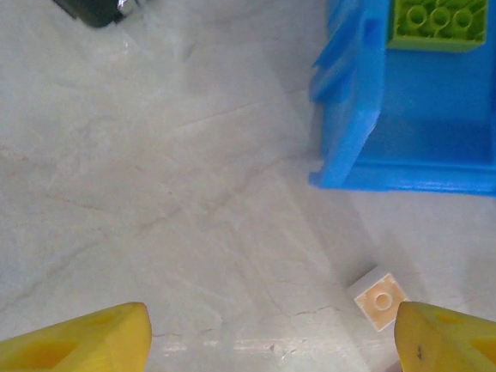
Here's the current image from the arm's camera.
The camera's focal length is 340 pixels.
distance, fingertips to the lime brick @ x=438, y=19: 23.4 centimeters
the cream brick @ x=379, y=300 fingertip range: 17.2 centimeters
